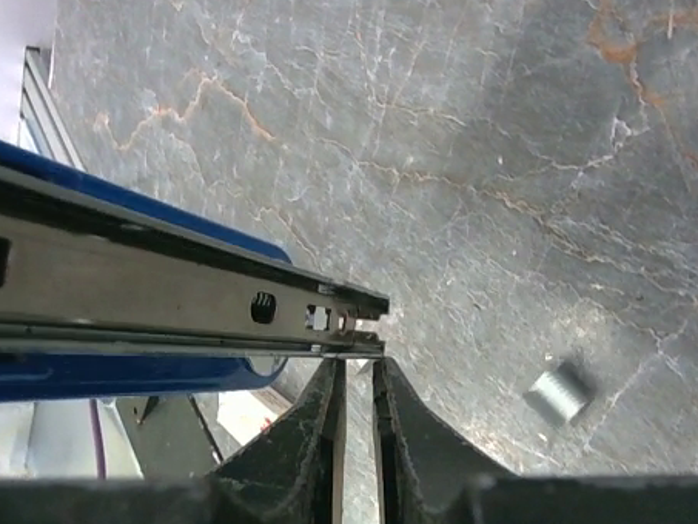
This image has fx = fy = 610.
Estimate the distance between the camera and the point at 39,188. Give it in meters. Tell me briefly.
Its depth is about 0.07 metres.
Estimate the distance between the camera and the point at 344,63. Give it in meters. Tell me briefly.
Its depth is about 0.25 metres.
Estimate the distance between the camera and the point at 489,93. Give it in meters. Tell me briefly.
Its depth is about 0.19 metres.
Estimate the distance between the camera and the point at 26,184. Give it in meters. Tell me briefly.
Its depth is about 0.07 metres.
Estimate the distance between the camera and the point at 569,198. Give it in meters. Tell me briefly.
Its depth is about 0.17 metres.
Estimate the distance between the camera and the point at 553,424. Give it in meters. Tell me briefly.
Its depth is about 0.18 metres.
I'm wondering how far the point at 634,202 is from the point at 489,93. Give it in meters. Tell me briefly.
Just about 0.06 metres.
